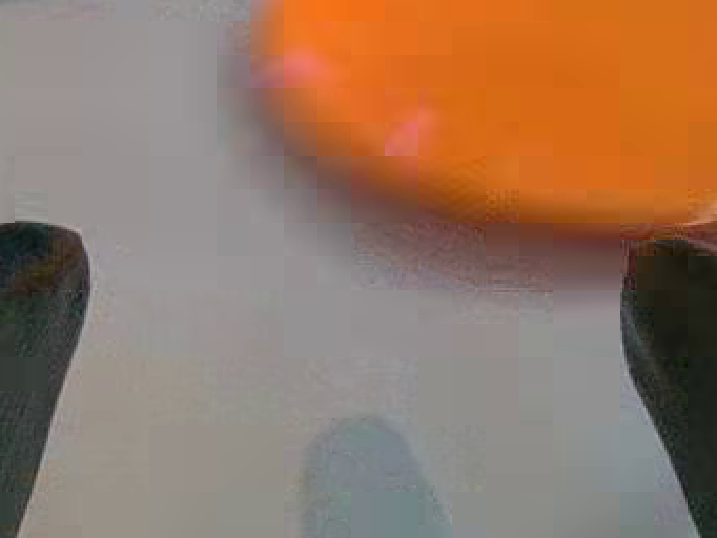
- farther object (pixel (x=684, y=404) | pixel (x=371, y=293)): pixel (x=371, y=293)
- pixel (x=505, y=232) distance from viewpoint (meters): 0.195
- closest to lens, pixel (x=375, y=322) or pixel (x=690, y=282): pixel (x=690, y=282)
